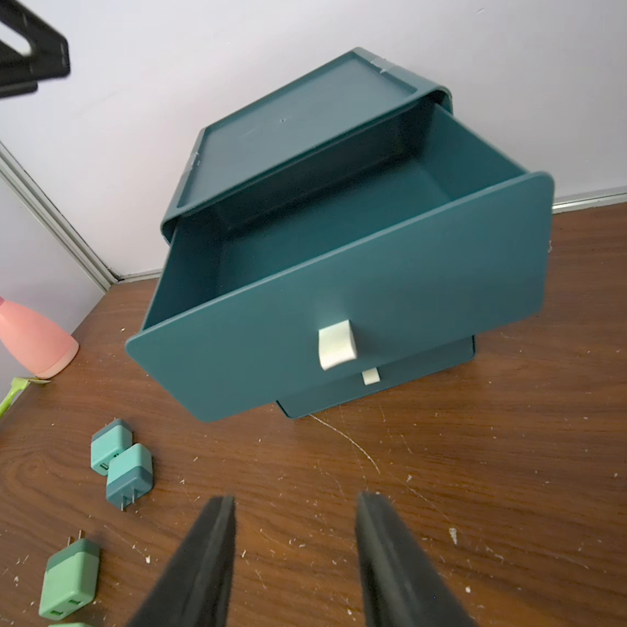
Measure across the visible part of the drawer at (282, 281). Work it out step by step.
Real size ≈ 18.3 cm
Opposite edges: (127, 342), (550, 178)
Size in pixels = √((550 - 127)² + (342 - 178)²) = 454 px
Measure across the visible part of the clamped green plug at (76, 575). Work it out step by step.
Real size ≈ 4.9 cm
Opposite edges: (45, 571), (97, 579)
Size in pixels = √((97 - 45)² + (579 - 571)²) = 53 px
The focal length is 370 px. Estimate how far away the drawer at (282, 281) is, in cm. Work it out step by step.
Depth = focal length × real size / size in pixels = 370 × 18.3 / 454 = 14.9 cm
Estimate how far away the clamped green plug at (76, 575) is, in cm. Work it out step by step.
Depth = focal length × real size / size in pixels = 370 × 4.9 / 53 = 34.2 cm
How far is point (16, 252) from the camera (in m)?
0.720
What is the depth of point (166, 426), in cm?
45.1
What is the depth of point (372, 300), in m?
0.167
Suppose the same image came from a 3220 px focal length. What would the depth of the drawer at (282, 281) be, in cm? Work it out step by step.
Depth = focal length × real size / size in pixels = 3220 × 18.3 / 454 = 129.8 cm
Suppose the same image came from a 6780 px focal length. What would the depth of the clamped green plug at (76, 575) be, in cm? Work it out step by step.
Depth = focal length × real size / size in pixels = 6780 × 4.9 / 53 = 626.8 cm
